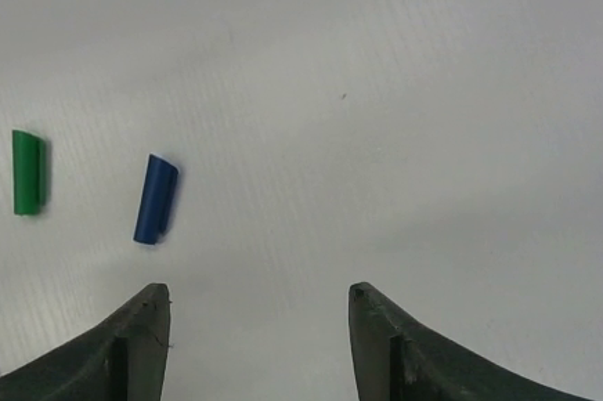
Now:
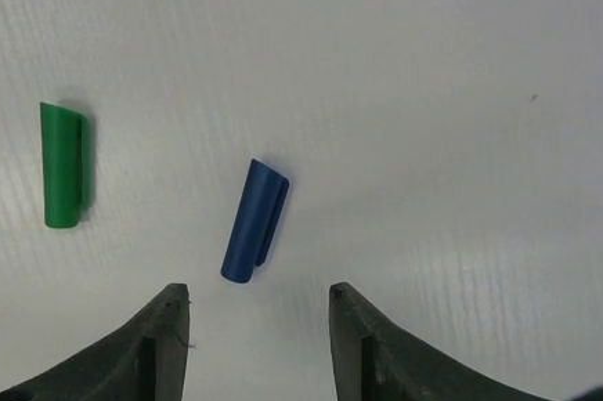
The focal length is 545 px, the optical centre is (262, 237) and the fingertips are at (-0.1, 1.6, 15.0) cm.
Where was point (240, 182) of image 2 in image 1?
[143, 170]
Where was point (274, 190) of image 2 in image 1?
[166, 175]
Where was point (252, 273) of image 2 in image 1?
[156, 238]
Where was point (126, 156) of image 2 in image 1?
[70, 165]
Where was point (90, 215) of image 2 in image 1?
[46, 208]
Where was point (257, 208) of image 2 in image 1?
[155, 188]
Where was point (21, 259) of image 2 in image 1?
out of view
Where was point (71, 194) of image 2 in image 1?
[32, 193]
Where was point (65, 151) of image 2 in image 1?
[28, 163]
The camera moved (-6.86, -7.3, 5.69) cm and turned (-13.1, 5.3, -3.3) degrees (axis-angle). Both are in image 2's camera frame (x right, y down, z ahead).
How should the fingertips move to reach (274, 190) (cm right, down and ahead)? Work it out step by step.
Match in image 1: (166, 175)
Lens distortion: small
Without the rotation = (166, 175) rotated by (13.1, -5.3, 3.3) degrees = (114, 33)
Shift in x = 114 - 274 = -160 px
Pixels from centre = 114 - 262 = -148 px
Depth = (focal length * move right - pixels from centre * move ahead) / shift = (545 * (-6.86) - (-148) * 5.69) / (-160) = (-3738.7 - (-842.12)) / (-160) = -2896.58 / (-160) = 18.1 cm
Right of the camera = (x - centre x) * depth / focal length = (274 - 262) * 18.1 / 545 = 0.4 cm
Down from the camera = (y - centre y) * depth / focal length = (190 - 237) * 18.1 / 545 = -1.6 cm
From the fingertips = (right, down, depth) - fingertips = (0.4, -1.6, 18.1) - (-0.1, 1.6, 15.0) = (0.5, -3.2, 3.1) cm
Between the fingers? no
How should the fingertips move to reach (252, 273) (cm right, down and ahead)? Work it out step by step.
Match in image 1: (156, 238)
Lens distortion: small
Without the rotation = (156, 238) rotated by (13.1, -5.3, 3.3) degrees = (102, 102)
Shift in y = 102 - 273 = -171 px
Pixels from centre = 102 - 237 = -135 px
Depth = (focal length * move down - pixels from centre * move ahead) / shift = (545 * (-7.3) - (-135) * 5.69) / (-171) = (-3978.5 - (-768.15)) / (-171) = -3210.35 / (-171) = 18.8 cm
Right of the camera = (x - centre x) * depth / focal length = (252 - 262) * 18.8 / 545 = -0.3 cm
Down from the camera = (y - centre y) * depth / focal length = (273 - 237) * 18.8 / 545 = 1.2 cm
From the fingertips = (right, down, depth) - fingertips = (-0.3, 1.2, 18.8) - (-0.1, 1.6, 15.0) = (-0.2, -0.4, 3.8) cm
Between the fingers? no
